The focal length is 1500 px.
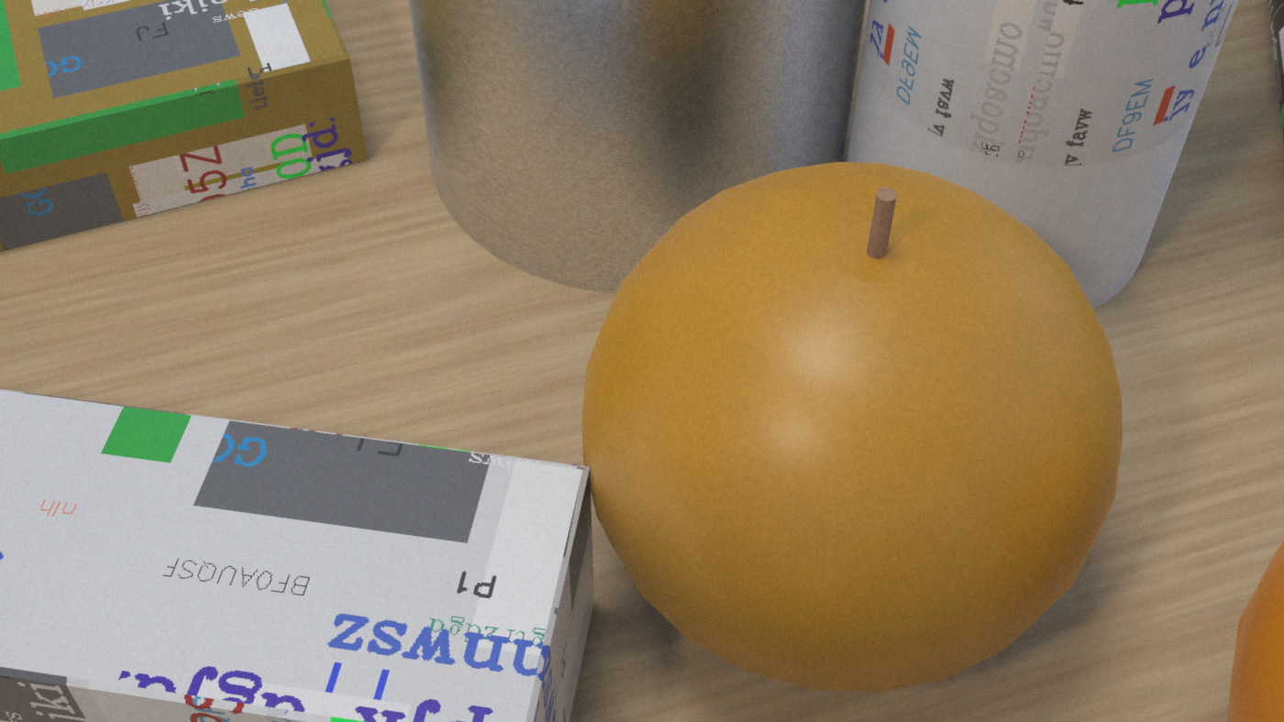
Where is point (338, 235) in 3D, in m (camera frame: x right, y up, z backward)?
(-0.059, 0.025, -0.294)

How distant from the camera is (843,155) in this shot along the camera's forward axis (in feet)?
0.99

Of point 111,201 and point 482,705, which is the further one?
point 111,201

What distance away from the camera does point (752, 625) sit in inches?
7.65

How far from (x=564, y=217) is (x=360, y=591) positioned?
9.6 centimetres

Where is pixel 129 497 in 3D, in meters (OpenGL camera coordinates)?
(-0.071, -0.019, -0.207)

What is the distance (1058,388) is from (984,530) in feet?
0.07

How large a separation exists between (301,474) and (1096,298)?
15.3 centimetres

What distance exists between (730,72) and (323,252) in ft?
0.30

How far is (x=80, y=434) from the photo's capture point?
21.4 centimetres

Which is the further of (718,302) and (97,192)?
(97,192)

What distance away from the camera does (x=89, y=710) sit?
0.636 ft

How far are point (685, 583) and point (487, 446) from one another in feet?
0.24

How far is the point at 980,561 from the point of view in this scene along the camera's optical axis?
186mm

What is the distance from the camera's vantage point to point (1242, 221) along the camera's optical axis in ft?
0.98

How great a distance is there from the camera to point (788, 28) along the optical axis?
247 millimetres

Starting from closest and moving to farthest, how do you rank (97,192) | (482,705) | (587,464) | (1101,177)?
(482,705) < (587,464) < (1101,177) < (97,192)

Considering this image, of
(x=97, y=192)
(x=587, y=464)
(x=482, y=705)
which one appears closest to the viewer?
(x=482, y=705)

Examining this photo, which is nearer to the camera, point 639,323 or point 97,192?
point 639,323

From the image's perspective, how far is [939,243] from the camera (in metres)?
0.19

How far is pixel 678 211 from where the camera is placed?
10.57 inches

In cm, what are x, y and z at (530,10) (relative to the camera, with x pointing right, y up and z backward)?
(-1.8, 5.6, -23.9)

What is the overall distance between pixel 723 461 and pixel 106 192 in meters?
0.16
